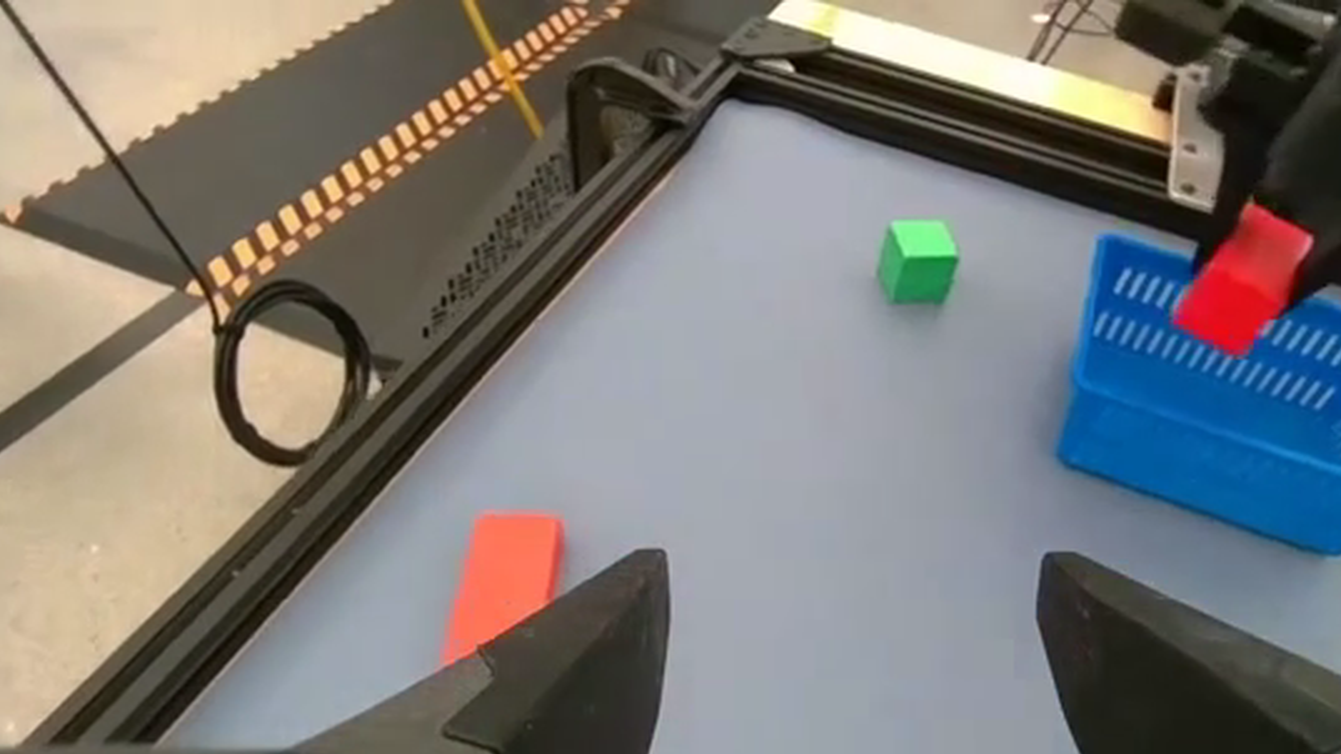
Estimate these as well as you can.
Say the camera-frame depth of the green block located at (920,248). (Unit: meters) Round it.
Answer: 0.40 meters, roughly.
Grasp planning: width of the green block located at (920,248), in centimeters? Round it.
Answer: About 4 centimeters across.
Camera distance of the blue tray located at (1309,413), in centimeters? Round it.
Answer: 40 centimeters, roughly.
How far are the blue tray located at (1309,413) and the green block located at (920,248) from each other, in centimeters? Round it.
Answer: approx 21 centimeters
